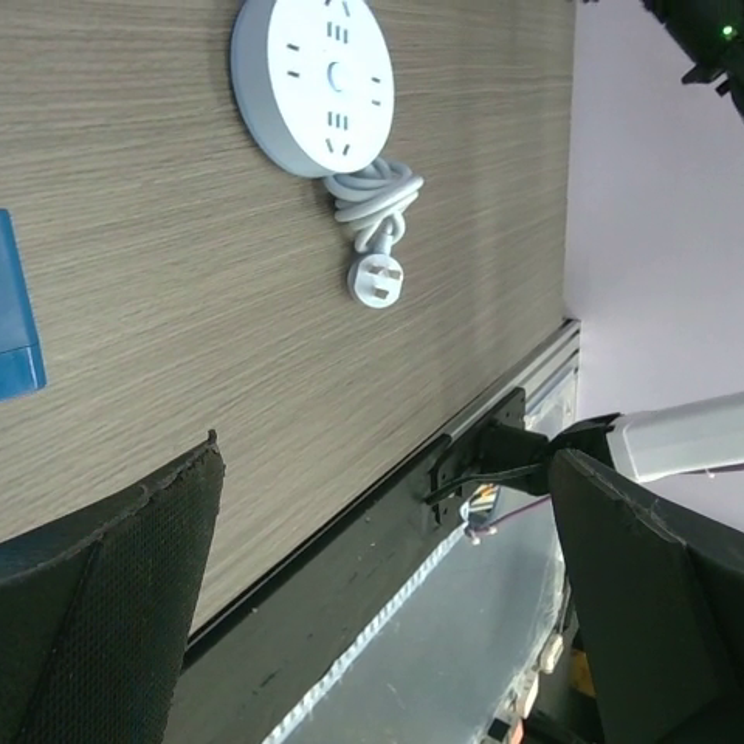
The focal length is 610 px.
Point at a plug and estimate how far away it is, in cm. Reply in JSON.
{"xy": [377, 272], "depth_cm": 40.2}
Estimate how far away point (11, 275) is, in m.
0.19
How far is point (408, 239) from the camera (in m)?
0.47
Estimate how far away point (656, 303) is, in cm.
78.6
